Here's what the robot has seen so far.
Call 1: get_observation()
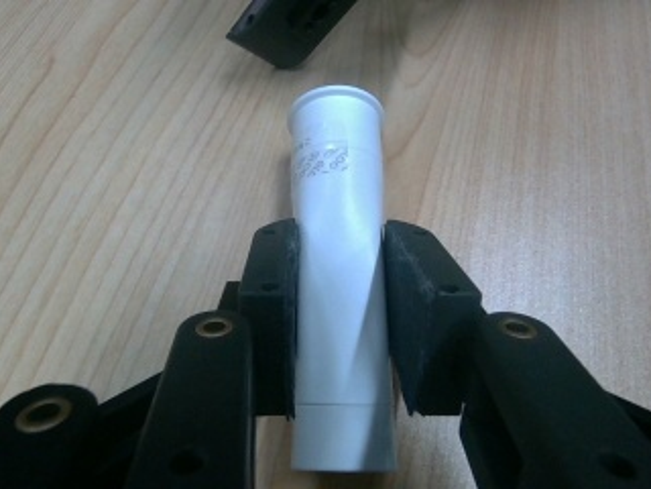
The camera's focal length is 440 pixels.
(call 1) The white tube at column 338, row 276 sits 91 mm from the camera.
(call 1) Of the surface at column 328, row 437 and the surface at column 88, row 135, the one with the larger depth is the surface at column 88, row 135.
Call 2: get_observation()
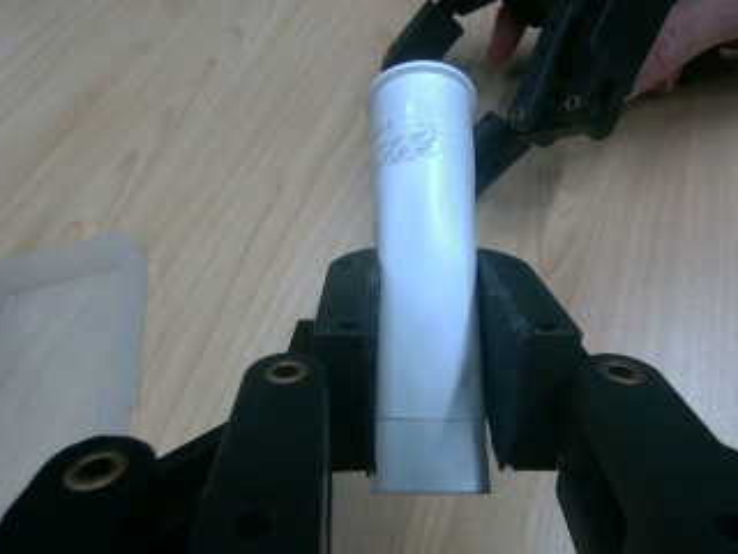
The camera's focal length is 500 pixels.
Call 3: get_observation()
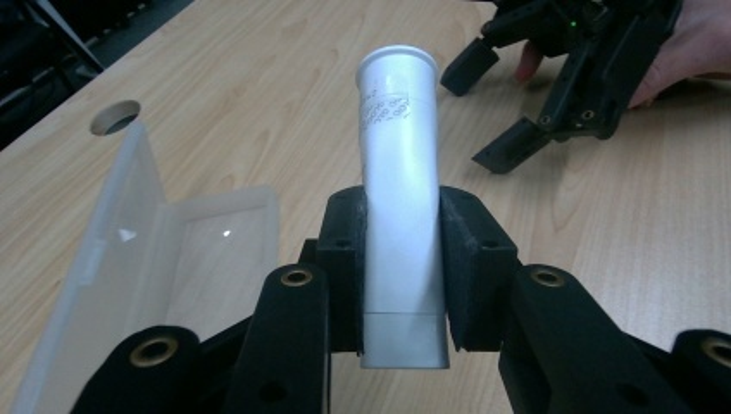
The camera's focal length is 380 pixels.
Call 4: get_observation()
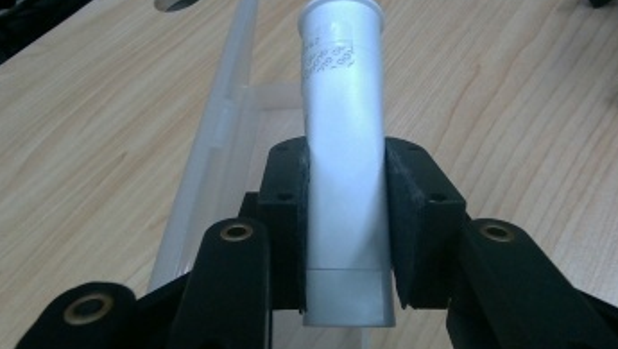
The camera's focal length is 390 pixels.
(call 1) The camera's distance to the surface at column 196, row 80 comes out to 151 mm.
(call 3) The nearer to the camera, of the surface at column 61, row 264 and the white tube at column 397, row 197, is the white tube at column 397, row 197.
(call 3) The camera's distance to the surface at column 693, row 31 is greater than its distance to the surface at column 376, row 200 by 93 mm.
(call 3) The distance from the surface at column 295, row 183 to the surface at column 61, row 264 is 170 mm.
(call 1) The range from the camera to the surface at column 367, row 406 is 83 mm.
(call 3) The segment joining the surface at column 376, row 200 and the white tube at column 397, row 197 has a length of 6 mm.
